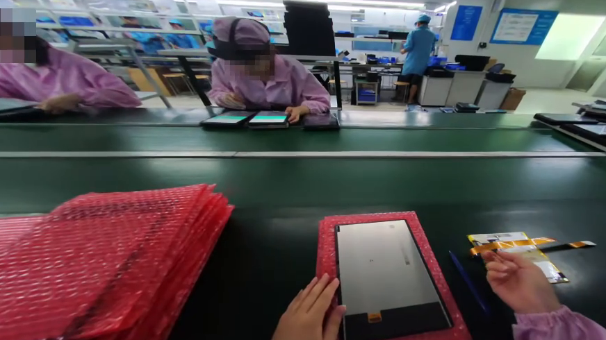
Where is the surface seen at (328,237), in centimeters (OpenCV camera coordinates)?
(4.7, 17.0, 41.8)

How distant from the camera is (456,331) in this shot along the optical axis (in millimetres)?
219

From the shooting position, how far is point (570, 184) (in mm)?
656

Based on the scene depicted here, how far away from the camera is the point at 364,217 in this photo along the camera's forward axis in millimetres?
445

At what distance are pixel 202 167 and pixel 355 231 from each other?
1.110 m

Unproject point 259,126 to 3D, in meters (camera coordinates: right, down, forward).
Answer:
(-0.166, -0.240, 1.079)

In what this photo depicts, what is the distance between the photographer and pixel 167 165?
4.488 feet

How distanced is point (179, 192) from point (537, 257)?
0.674 metres

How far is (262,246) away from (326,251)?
1064mm

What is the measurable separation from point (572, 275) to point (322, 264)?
1.540 meters

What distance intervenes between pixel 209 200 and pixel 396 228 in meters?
0.352

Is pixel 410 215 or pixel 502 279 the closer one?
pixel 502 279

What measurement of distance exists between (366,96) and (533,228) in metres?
3.437

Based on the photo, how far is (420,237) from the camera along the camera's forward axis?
36.8cm

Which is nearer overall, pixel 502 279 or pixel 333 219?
pixel 502 279

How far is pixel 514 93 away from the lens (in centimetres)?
302.4

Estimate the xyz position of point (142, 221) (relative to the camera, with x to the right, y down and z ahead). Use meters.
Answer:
(-0.225, 0.104, 0.412)

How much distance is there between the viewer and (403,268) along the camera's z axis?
31.8 centimetres

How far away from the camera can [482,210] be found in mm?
908

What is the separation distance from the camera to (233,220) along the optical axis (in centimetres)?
138.4
